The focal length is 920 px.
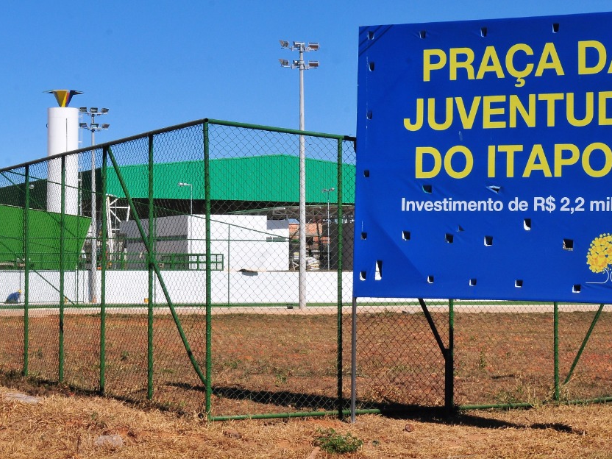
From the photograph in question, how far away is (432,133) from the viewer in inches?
357

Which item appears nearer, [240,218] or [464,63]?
[464,63]

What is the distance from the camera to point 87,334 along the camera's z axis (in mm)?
19278

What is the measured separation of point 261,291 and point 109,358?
20.5 m

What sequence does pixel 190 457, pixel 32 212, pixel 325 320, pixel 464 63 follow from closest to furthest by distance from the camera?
pixel 190 457 < pixel 464 63 < pixel 32 212 < pixel 325 320

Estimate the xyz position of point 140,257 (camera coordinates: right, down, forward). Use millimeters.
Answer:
(-2241, 384, 12444)

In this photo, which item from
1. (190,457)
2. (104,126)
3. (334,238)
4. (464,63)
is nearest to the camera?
(190,457)

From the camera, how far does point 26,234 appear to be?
39.6 ft

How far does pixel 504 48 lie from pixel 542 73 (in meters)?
0.44

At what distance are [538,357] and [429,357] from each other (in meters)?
1.86

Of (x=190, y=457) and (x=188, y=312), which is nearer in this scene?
(x=190, y=457)

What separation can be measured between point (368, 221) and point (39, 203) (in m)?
6.53

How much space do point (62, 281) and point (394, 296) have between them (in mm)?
4622

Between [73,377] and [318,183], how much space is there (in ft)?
146

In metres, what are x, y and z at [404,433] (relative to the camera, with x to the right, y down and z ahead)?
(0.93, 1.94, 8.79)

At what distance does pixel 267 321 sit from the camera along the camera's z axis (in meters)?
24.4

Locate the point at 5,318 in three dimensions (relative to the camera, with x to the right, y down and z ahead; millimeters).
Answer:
(-6902, 2036, 21047)

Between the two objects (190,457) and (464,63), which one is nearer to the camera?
(190,457)

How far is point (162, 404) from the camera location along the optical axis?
9.48 metres

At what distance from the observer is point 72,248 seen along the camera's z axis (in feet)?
46.4

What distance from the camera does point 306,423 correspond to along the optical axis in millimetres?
9106

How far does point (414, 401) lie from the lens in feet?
33.9

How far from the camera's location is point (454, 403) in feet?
34.0
